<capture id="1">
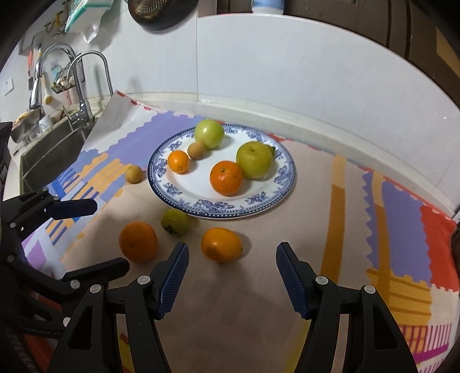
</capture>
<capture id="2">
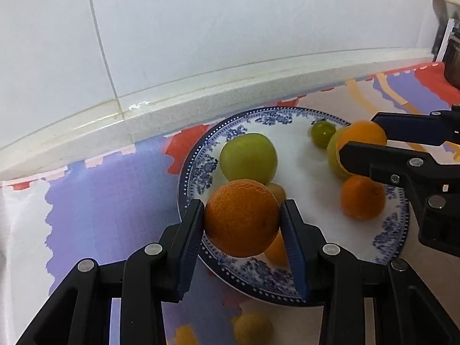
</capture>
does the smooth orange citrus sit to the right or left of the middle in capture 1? Left
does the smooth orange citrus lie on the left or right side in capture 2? Right
